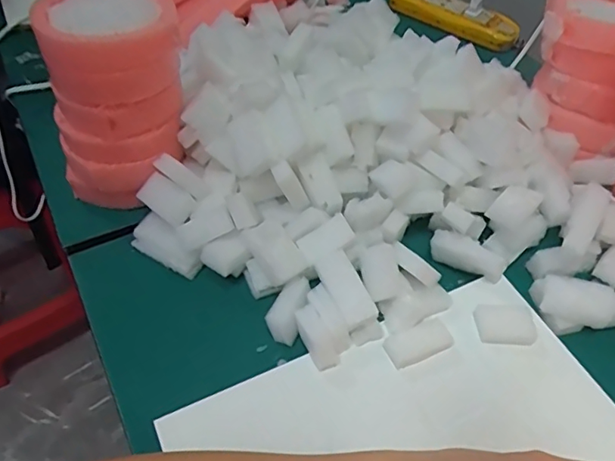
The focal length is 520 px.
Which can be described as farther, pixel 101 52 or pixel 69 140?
pixel 69 140

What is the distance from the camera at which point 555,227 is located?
46.2 centimetres

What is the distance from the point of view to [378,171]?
1.484 feet

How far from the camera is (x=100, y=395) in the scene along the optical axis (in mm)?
1132

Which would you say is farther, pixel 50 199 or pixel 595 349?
pixel 50 199

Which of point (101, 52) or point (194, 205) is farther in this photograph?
point (194, 205)

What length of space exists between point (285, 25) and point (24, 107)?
317 millimetres

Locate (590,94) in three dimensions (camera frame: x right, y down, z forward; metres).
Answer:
(0.262, -0.126, 0.481)

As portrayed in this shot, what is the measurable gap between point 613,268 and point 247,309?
0.314 m

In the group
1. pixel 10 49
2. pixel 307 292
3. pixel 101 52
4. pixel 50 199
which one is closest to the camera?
pixel 101 52

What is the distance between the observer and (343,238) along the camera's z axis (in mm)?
413

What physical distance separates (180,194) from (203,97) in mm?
85

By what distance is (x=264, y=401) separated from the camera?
0.370 meters

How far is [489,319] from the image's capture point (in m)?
0.407

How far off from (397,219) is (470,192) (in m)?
0.081

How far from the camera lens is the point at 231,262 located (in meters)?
0.421

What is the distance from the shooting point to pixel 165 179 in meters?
0.445

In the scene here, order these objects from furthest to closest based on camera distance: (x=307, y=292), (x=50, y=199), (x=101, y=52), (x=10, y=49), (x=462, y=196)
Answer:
(x=50, y=199) > (x=10, y=49) > (x=462, y=196) > (x=307, y=292) > (x=101, y=52)

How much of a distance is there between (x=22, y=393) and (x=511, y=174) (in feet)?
3.694

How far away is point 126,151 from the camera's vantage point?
439mm

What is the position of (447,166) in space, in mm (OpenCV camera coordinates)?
(123, -56, 457)

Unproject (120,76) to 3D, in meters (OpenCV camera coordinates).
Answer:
(-0.136, -0.112, 0.381)

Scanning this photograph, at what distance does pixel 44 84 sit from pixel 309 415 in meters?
0.448
